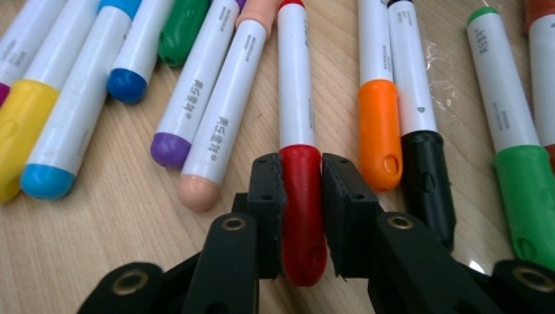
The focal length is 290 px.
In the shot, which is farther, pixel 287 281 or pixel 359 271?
pixel 287 281

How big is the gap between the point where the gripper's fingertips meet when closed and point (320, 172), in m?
0.02

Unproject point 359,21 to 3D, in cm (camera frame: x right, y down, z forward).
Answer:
(4.3, -7.1, 14.8)

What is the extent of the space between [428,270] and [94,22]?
0.16 m

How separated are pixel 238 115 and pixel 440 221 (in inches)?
3.31

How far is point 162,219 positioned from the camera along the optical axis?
0.348 feet

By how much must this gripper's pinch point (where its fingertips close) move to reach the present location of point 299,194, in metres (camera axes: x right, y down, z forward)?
(-0.002, 0.005, -0.027)

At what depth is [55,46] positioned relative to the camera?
0.12m

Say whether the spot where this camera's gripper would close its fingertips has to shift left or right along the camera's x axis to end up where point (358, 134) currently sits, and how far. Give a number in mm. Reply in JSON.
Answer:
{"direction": "right", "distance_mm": 27}

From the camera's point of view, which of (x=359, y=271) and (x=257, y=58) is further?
(x=257, y=58)

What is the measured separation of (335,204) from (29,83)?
0.12 meters

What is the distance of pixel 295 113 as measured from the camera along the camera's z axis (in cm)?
9.7

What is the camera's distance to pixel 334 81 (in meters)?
0.14

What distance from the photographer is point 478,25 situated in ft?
0.48

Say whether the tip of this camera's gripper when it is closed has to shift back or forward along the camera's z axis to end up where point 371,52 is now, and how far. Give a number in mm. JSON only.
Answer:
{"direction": "forward", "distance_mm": 19}

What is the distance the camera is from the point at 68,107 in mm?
108

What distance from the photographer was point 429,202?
0.10 m

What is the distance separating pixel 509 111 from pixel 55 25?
0.20 metres

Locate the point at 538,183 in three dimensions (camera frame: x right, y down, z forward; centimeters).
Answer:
(9.8, 1.0, 10.6)

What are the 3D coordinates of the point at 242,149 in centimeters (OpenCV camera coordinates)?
(-1.5, -0.3, 12.1)

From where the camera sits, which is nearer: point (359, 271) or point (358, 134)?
point (359, 271)

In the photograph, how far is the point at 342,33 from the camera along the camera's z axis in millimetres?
154

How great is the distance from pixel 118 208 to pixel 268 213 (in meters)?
0.07

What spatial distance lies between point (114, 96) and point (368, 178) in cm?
10.9

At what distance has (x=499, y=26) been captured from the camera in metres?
0.14

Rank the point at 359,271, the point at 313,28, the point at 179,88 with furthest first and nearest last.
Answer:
1. the point at 313,28
2. the point at 179,88
3. the point at 359,271

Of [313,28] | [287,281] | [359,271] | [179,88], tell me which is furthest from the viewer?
[313,28]
